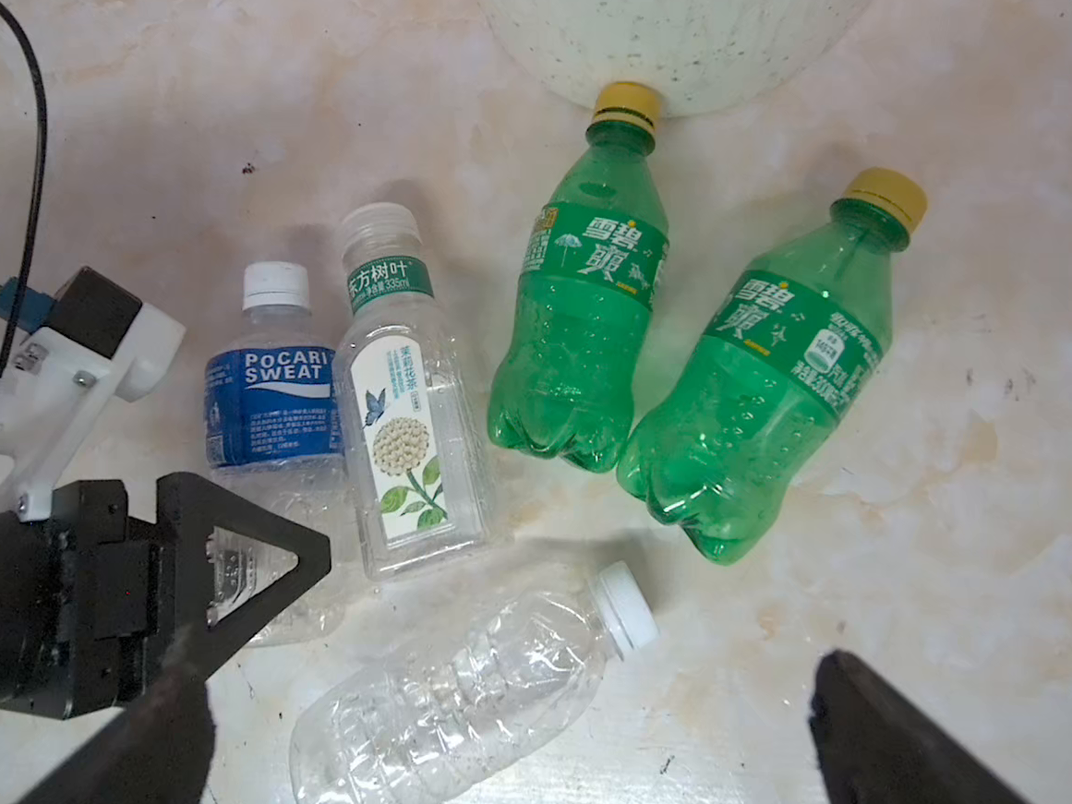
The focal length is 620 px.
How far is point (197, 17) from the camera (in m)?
0.397
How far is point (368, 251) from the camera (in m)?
0.299
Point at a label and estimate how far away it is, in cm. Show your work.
Position in the image: (595, 246)
Edges: (532, 231), (661, 268)
Size in the image = √((661 − 532)² + (268 − 231)²) = 134 px
Physical size ≈ 5.6 cm
Distance = focal length × physical size / size in the image = 620 × 5.6 / 134 = 25.9 cm
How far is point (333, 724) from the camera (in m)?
0.259
